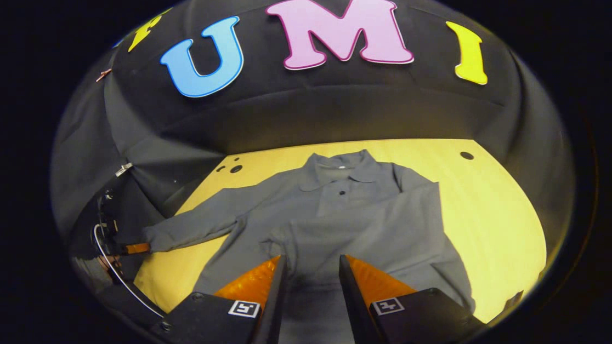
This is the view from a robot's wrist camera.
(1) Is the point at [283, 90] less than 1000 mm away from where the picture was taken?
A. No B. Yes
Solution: B. Yes
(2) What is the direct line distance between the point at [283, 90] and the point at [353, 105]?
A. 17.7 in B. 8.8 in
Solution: B. 8.8 in
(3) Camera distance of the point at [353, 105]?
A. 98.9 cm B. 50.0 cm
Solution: B. 50.0 cm
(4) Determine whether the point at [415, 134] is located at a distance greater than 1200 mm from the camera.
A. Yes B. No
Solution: B. No
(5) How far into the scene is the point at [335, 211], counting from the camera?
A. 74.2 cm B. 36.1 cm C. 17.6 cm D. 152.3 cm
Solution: B. 36.1 cm
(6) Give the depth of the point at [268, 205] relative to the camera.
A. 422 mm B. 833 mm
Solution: A. 422 mm
